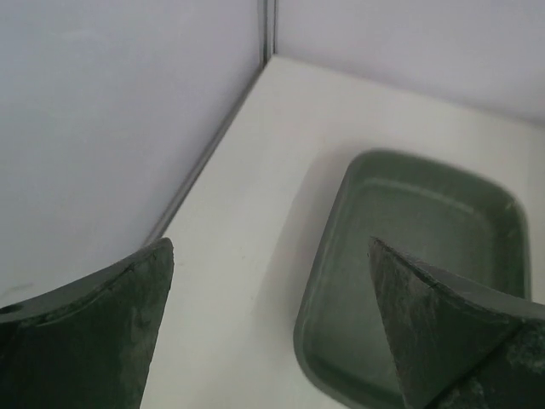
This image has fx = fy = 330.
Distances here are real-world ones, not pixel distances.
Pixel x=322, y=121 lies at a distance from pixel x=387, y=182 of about 17.1 cm.
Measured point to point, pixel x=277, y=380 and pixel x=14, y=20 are 43.4 cm apart.
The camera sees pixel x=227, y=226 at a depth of 50.4 cm.
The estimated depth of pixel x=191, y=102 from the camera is 52.3 cm.
